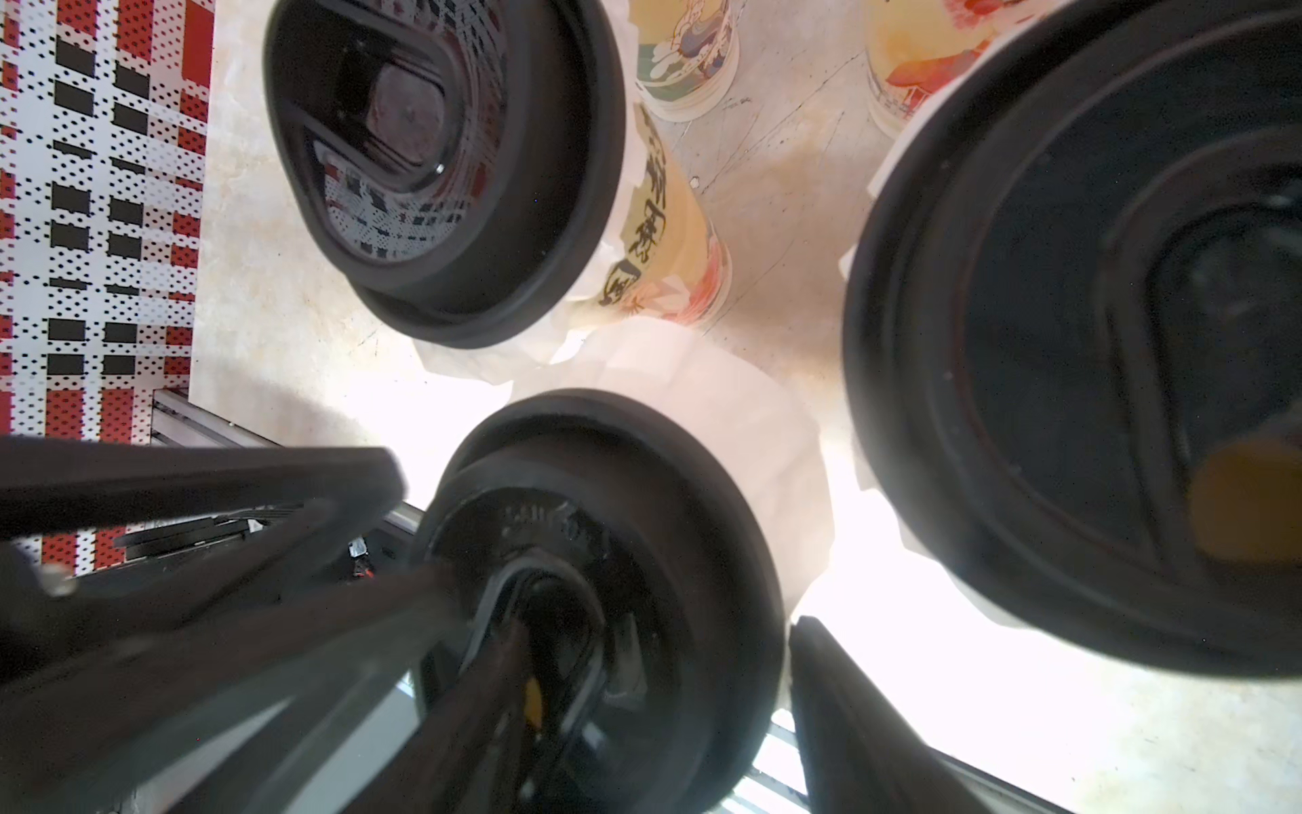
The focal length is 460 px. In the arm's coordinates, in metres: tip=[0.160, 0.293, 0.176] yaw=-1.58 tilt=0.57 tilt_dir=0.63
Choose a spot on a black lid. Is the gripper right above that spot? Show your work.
Black lid: pixel (449, 111)
Where the gripper would land: (768, 494)
Gap right in the image ≈ -0.036 m
Gap up in the image ≈ 0.102 m
Image right, in the arm's axes = (cos(yaw), sin(yaw)) = (cos(-1.58), sin(-1.58)) = (-0.009, -1.000)
Image up, in the arm's axes = (-sin(yaw), cos(yaw)) = (1.000, -0.009)
Move = gap right × image right + gap up × image up = -0.036 × (-0.009, -1.000) + 0.102 × (1.000, -0.009) = (0.102, 0.035) m
New position = tip + move = (0.160, 0.293) + (0.102, 0.035) = (0.262, 0.328) m
Length of the move = √(0.102² + 0.035²) = 0.108 m
Lined up (within 0.02 m)? 0.108 ≥ 0.02, so no
